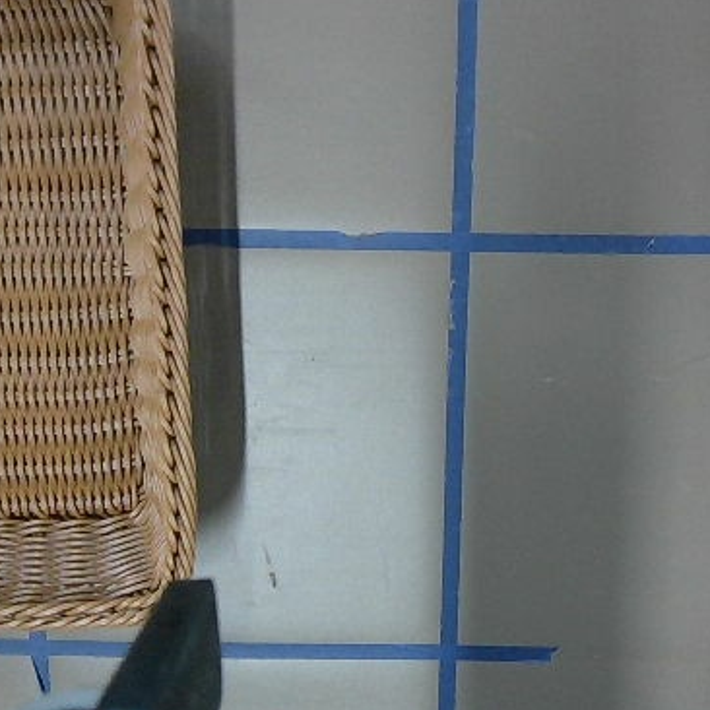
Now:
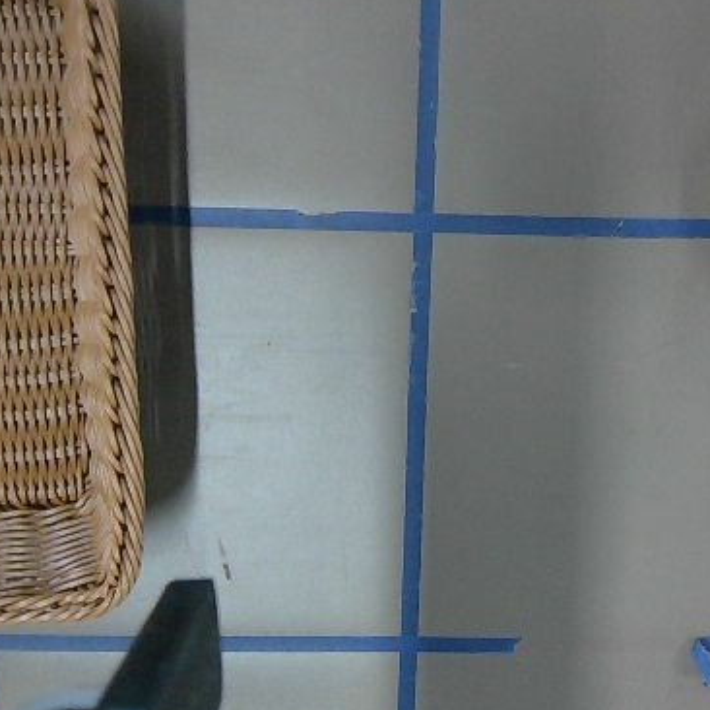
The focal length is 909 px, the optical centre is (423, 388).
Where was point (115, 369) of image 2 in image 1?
[169, 384]
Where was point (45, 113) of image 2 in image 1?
[104, 142]
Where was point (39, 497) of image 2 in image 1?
[96, 507]
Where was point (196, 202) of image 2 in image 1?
[245, 225]
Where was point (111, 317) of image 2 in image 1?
[166, 334]
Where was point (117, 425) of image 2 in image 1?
[171, 437]
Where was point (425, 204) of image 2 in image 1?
[462, 224]
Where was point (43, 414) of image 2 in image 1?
[100, 427]
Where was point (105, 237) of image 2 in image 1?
[161, 259]
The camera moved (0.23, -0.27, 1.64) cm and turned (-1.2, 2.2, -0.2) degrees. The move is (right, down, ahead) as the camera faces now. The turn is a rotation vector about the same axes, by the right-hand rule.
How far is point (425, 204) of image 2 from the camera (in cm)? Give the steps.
In image 1: (462, 224)
Lens distortion: small
Corrected for the turn = (462, 224) rotated by (1.2, -2.2, 0.2) degrees = (428, 205)
Disparity in x = 428 − 425 = 3 px, too small to triangulate
Depth by eye ≈ 45.1 cm
